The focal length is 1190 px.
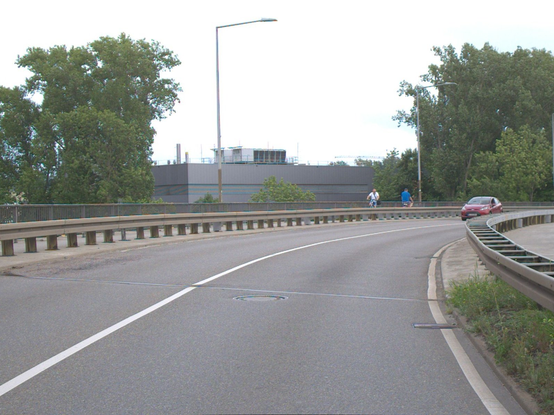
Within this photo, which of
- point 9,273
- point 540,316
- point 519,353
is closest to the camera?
point 519,353

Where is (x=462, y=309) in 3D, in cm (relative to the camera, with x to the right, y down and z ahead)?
(231, 126, 1474)

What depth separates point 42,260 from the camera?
22229mm

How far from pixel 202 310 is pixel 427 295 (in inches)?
152

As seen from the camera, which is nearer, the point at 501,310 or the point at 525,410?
the point at 525,410

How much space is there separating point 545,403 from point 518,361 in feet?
5.38

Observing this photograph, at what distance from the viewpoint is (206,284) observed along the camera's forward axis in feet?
60.5

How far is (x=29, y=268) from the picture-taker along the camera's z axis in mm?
20590

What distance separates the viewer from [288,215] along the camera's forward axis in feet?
157

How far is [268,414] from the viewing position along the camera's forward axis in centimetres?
822

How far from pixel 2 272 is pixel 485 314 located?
978 centimetres

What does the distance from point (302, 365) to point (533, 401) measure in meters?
2.53

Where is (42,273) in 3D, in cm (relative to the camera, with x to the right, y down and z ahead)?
(-394, 110, 1998)

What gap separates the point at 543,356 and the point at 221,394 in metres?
2.77

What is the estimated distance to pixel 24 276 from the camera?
19.1m

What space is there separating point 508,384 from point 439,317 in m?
5.03

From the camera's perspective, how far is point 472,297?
14148 millimetres

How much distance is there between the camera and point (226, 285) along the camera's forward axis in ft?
60.0

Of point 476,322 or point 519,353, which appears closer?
point 519,353

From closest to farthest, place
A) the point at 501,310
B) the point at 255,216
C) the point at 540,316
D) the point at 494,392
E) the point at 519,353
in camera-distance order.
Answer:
the point at 494,392, the point at 519,353, the point at 540,316, the point at 501,310, the point at 255,216

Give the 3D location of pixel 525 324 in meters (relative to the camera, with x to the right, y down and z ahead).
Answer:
(2.40, 1.12, 11.46)

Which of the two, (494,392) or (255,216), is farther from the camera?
(255,216)

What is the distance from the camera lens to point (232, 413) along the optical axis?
827 cm
